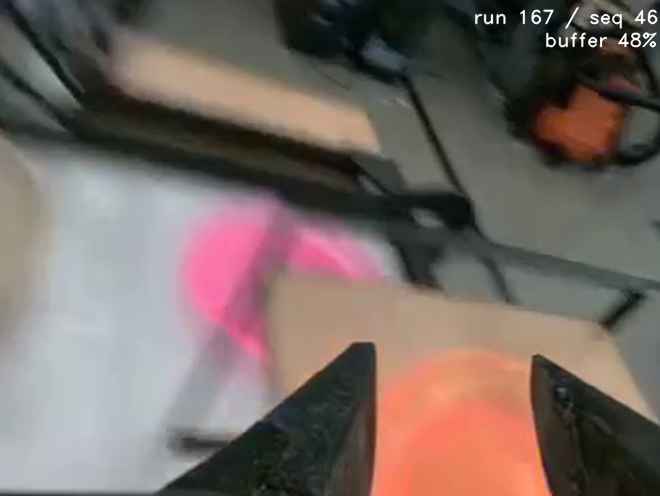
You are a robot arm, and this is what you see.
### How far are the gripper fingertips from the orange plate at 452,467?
0.125 m

